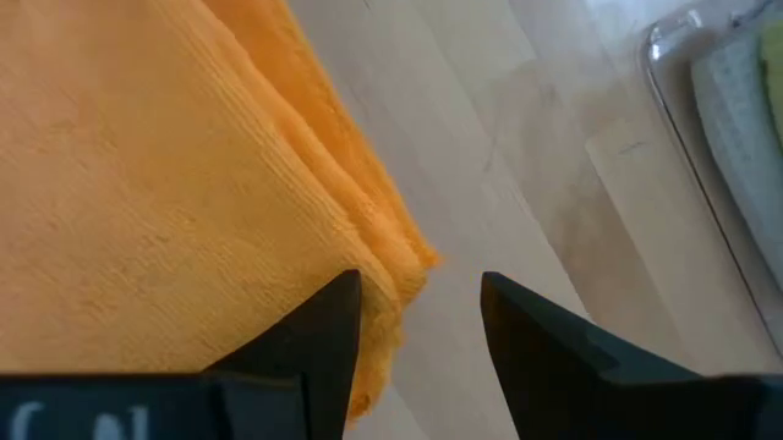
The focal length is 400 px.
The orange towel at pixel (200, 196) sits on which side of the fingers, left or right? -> Easy: left.
